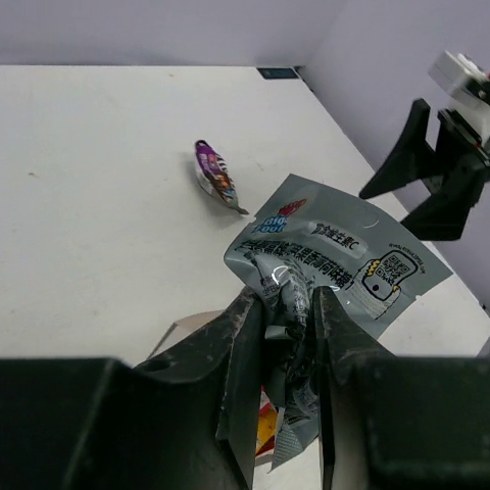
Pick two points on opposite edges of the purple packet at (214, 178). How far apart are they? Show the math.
Physical size: about 10.3 cm
Edges: (197, 141), (227, 207)
Apparent size = sqrt((227 - 197)^2 + (207 - 141)^2) = 72 px
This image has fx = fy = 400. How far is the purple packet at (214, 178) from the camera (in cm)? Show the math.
Distance = focal length * physical size / apparent size = 400 * 10.3 / 72 = 57.2 cm
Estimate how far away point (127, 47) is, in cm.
60.5
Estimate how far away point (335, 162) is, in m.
0.78
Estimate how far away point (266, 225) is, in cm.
15.0
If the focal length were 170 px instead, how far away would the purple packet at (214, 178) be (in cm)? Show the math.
Distance = focal length * physical size / apparent size = 170 * 10.3 / 72 = 24.3 cm
